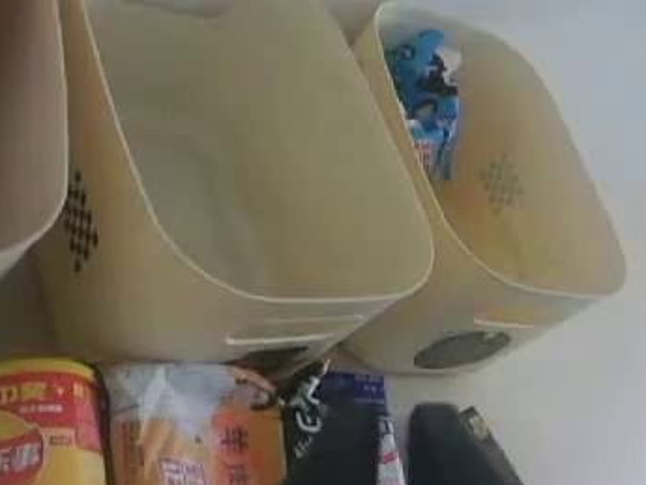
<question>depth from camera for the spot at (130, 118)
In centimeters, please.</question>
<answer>64.4</answer>
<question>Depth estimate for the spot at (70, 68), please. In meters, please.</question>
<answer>0.470</answer>
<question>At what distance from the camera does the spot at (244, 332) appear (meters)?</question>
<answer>0.462</answer>
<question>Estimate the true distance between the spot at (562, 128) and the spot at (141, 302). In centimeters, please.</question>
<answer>37.7</answer>
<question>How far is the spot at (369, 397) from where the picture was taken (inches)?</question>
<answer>22.0</answer>
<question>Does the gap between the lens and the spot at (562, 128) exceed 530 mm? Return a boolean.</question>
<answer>true</answer>
